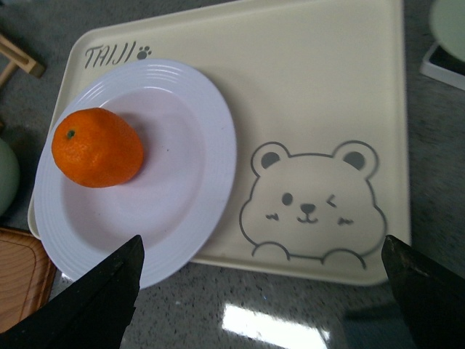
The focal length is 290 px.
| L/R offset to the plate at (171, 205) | left 65 millimeters |
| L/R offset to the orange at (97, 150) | left 120 millimeters |
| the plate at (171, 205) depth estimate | 268 millimeters |
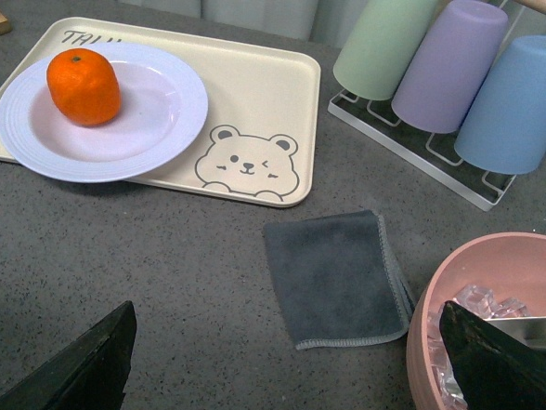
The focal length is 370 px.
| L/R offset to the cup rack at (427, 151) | right 203 millimeters |
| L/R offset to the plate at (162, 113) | left 112 millimeters |
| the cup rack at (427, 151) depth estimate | 438 millimeters |
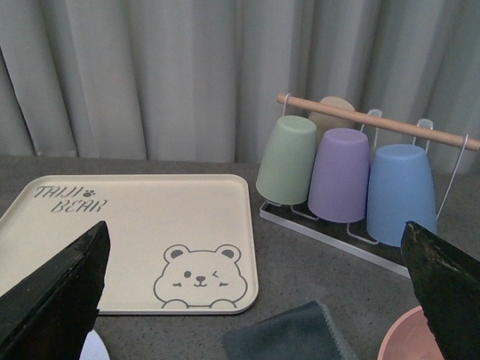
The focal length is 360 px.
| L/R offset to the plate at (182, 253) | left 60 millimeters |
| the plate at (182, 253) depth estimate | 479 millimeters |
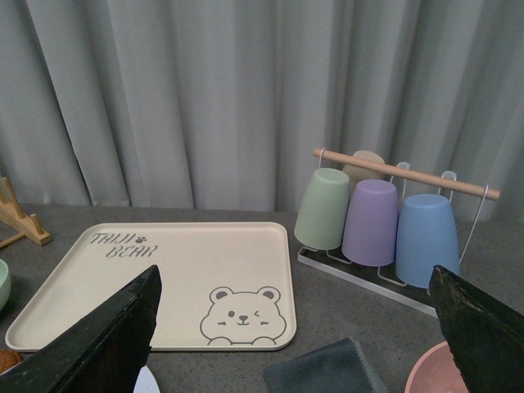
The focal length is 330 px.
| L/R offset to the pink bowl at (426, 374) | right 142 millimeters |
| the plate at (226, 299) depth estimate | 474 millimeters |
